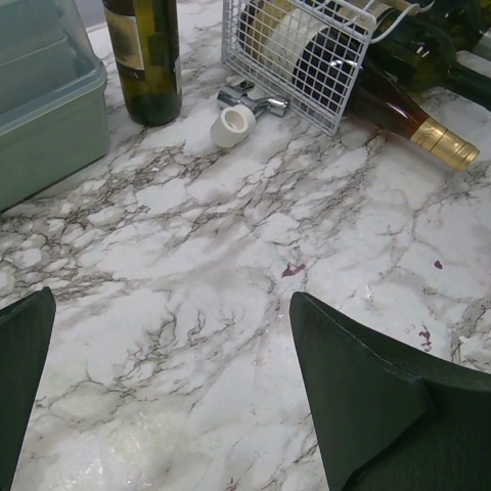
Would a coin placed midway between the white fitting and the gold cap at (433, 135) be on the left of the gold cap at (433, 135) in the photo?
Yes.
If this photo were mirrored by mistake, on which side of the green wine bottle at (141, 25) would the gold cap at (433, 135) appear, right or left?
Left.
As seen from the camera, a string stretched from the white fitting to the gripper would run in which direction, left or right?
Left.
